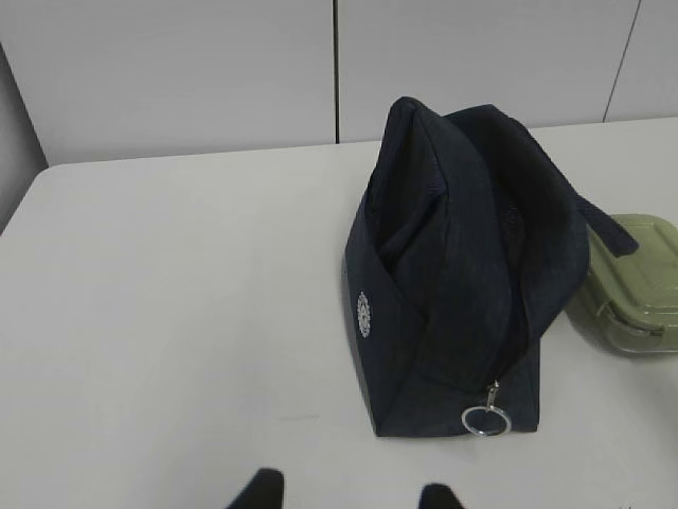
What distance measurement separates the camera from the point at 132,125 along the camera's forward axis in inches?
24.55

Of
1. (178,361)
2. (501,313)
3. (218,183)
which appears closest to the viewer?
(501,313)

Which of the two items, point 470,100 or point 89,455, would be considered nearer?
point 89,455

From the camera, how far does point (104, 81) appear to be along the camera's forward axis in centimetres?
58.6

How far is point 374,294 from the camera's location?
1.246 ft

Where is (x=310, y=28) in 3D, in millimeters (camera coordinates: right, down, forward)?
(-33, -232, 570)

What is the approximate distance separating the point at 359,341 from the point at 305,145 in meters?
0.324

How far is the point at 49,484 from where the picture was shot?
14.05 inches

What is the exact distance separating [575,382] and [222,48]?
479 millimetres

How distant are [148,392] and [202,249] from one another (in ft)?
0.500

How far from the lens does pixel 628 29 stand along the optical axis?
61.4cm

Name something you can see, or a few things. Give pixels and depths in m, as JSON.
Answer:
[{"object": "lunch bag", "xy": [461, 255], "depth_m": 0.302}]

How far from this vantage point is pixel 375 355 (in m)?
0.380

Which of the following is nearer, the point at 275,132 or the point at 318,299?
the point at 318,299

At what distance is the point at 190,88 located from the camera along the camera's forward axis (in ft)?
1.971

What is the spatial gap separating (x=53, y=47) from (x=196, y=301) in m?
0.327

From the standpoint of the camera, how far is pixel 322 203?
0.557 m

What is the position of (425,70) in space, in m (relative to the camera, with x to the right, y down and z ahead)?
(0.100, -0.202, 0.620)
